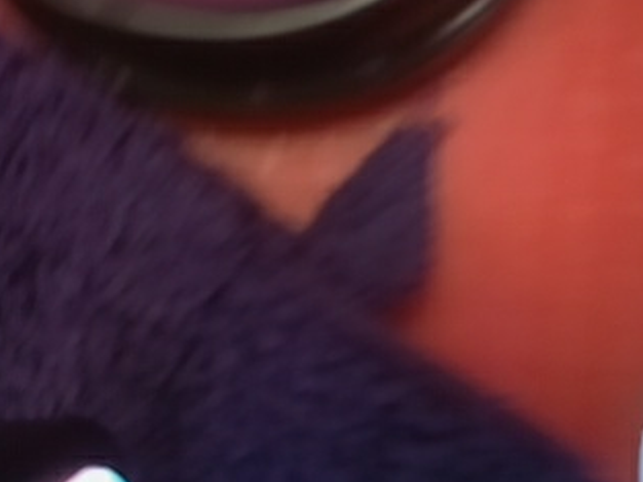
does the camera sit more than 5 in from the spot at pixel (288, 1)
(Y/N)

N

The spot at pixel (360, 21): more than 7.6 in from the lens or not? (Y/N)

N

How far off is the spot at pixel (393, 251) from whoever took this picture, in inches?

3.6 in

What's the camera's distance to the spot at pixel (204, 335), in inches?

3.3 in

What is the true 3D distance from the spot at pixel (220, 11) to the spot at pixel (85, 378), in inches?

1.9 in

